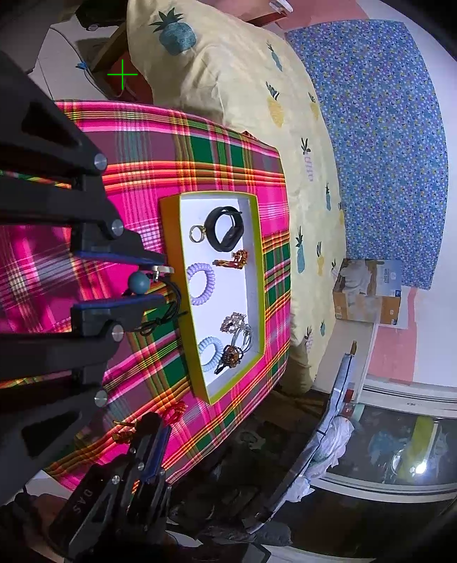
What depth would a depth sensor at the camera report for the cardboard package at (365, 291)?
approx. 1.187 m

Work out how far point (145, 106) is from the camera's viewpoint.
approx. 0.177 m

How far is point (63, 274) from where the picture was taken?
approx. 0.152 m

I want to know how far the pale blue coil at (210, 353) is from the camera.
approx. 0.307 m

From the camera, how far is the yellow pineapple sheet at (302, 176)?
approx. 0.712 m

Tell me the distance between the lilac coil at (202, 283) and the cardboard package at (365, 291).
approx. 1.365 m

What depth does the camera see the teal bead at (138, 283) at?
approx. 0.114 m

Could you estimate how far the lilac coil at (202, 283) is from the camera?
approx. 0.278 m

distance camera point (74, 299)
approx. 0.161 m

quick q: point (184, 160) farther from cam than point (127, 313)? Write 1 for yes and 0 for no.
1

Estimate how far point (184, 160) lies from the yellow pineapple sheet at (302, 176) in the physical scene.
approx. 0.654 m

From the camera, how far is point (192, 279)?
approx. 0.264 m

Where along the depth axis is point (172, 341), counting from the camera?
approx. 0.255 m

